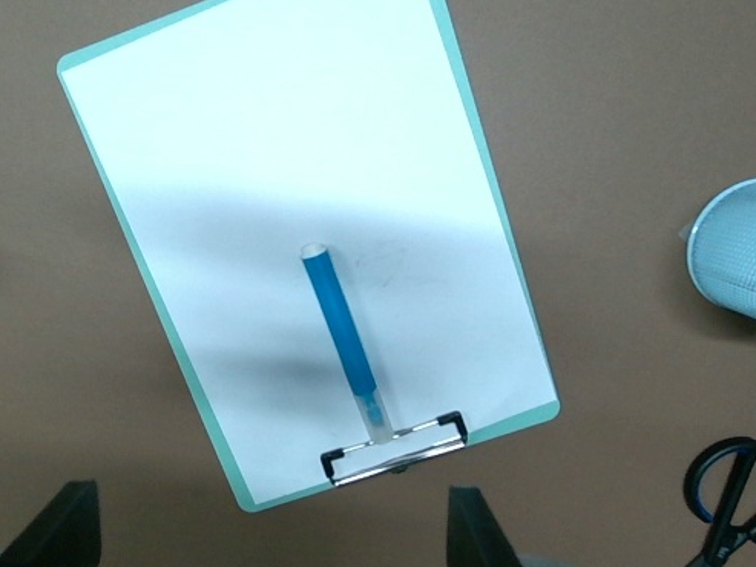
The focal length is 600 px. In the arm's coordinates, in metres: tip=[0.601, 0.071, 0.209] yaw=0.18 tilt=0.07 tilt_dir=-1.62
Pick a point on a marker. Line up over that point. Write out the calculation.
Marker: pixel (341, 334)
Where the gripper would land: (302, 318)
Error right in the image ≈ 0.024 m
Error up in the image ≈ -0.007 m
Image right, in the arm's axes = (cos(yaw), sin(yaw)) = (cos(0.18), sin(0.18)) = (0.984, 0.179)
Image up, in the arm's axes = (-sin(yaw), cos(yaw)) = (-0.179, 0.984)
Move = error right * image right + error up * image up = 0.024 * (0.984, 0.179) + (-0.007) * (-0.179, 0.984) = (0.025, -0.003) m
Goal = tip + move = (0.601, 0.071) + (0.025, -0.003) = (0.626, 0.068) m
Length of the move = sqrt(0.025^2 + (-0.003)^2) = 0.025 m
Already lined up (within 0.02 m)? 0.025 >= 0.02, so no
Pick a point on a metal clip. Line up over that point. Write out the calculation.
Metal clip: pixel (396, 445)
Where the gripper would land: (302, 318)
Error right in the image ≈ 0.060 m
Error up in the image ≈ -0.085 m
Image right, in the arm's axes = (cos(yaw), sin(yaw)) = (cos(0.18), sin(0.18)) = (0.984, 0.179)
Image up, in the arm's axes = (-sin(yaw), cos(yaw)) = (-0.179, 0.984)
Move = error right * image right + error up * image up = 0.060 * (0.984, 0.179) + (-0.085) * (-0.179, 0.984) = (0.074, -0.073) m
Goal = tip + move = (0.601, 0.071) + (0.074, -0.073) = (0.675, -0.002) m
Length of the move = sqrt(0.074^2 + (-0.073)^2) = 0.104 m
Already lined up (within 0.02 m)? 0.104 >= 0.02, so no
